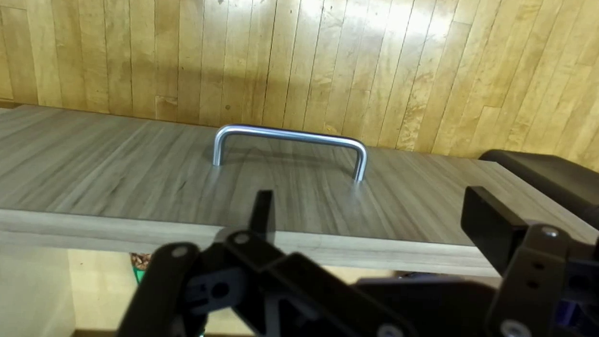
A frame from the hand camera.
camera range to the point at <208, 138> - 28.1 centimeters
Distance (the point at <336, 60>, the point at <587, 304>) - 89.6 centimeters
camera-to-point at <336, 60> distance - 94.2 centimeters
